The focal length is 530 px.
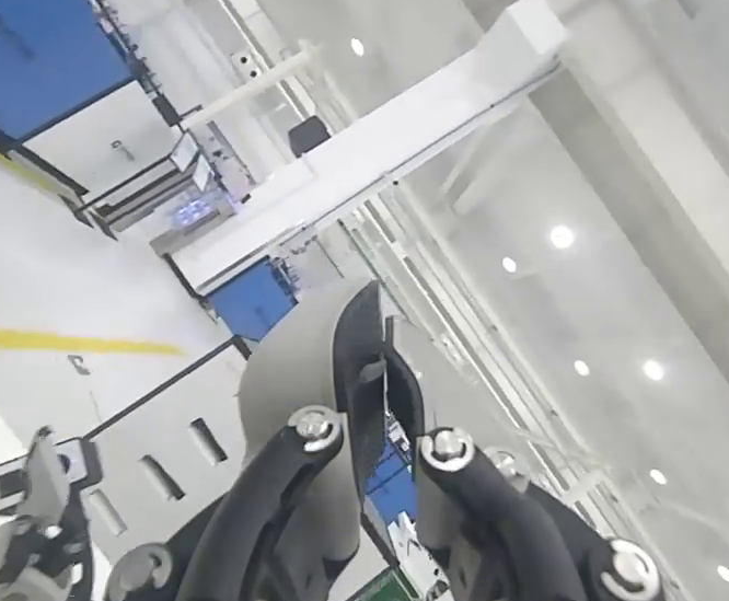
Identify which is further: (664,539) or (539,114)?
(664,539)

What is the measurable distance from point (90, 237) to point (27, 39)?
1.24 metres

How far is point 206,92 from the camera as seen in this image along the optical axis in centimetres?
478.2

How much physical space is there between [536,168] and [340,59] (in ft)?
7.51

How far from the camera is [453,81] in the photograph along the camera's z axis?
295.6cm

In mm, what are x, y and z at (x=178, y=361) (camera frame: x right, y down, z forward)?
(-1220, 411, 3274)

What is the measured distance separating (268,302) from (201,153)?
59.65 inches

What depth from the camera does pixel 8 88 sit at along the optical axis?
2.50 meters

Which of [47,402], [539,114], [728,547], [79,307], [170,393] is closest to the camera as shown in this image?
[170,393]

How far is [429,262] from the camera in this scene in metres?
5.15

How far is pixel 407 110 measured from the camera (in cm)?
299.9

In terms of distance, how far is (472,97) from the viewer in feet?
9.64

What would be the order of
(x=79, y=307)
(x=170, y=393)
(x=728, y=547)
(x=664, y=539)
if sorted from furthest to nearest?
(x=664, y=539), (x=728, y=547), (x=79, y=307), (x=170, y=393)

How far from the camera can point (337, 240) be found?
5.19 meters

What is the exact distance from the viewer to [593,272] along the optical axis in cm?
366.2

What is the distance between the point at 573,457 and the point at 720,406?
1.93 meters

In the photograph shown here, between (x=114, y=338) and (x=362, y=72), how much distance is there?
131.18 inches

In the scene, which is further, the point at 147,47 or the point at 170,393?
the point at 147,47

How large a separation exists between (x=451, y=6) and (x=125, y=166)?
256.6 cm

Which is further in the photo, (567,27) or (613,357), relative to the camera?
(613,357)

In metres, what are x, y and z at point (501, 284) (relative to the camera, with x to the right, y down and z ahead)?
(1.365, -0.156, 4.798)

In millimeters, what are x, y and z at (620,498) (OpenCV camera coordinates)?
(2529, 1956, 4688)

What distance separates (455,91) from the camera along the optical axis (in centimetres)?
295.3
